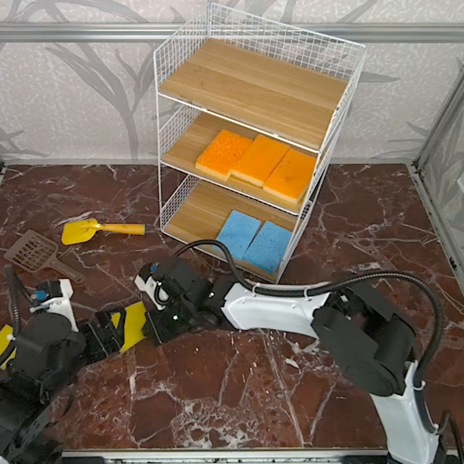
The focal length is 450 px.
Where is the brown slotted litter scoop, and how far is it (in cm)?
(32, 250), 105.4 cm
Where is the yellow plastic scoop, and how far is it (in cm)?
(79, 230), 107.7 cm
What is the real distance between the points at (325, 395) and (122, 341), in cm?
41.9
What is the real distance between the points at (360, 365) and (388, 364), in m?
0.031
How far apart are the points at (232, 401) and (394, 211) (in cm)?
63.9
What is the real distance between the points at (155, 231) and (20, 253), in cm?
31.8
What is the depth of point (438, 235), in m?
1.105
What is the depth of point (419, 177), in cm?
124.3
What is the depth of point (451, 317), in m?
0.954
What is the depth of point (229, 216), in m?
1.092
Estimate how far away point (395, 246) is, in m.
1.068
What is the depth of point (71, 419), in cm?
81.9
